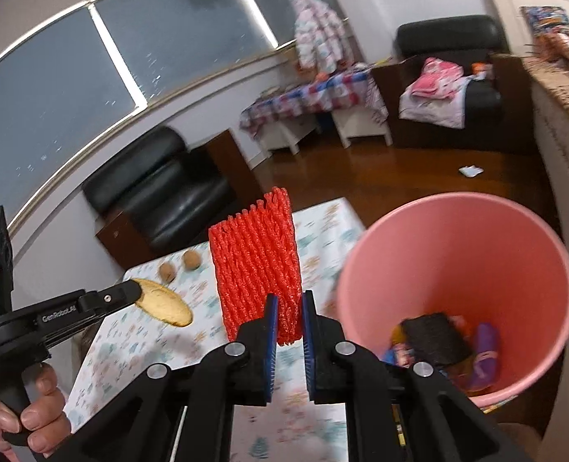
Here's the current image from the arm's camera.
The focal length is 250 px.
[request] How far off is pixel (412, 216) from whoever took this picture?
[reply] 0.8 feet
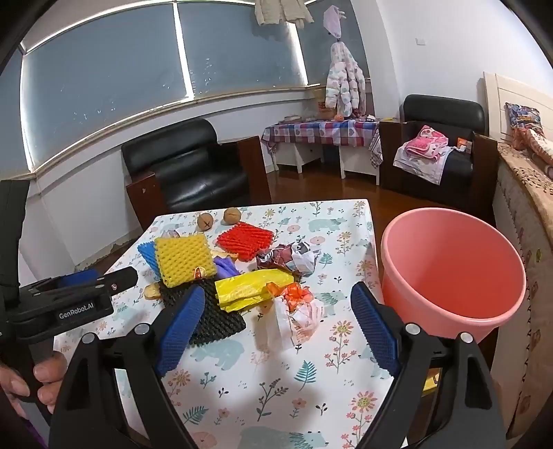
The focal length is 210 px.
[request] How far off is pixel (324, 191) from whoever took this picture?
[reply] 5.6 feet
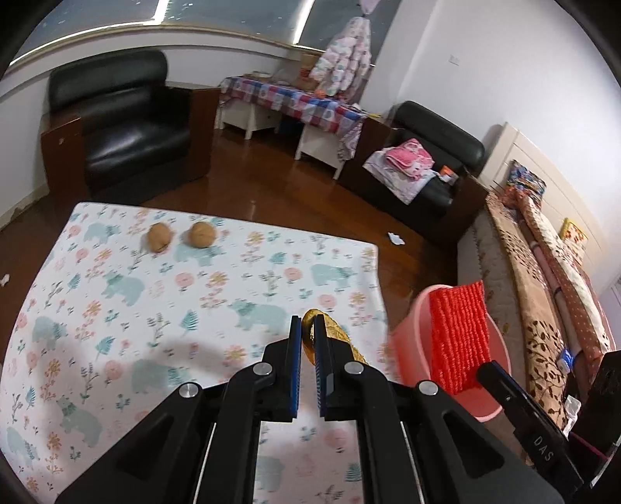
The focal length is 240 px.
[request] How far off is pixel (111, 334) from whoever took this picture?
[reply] 0.6 feet
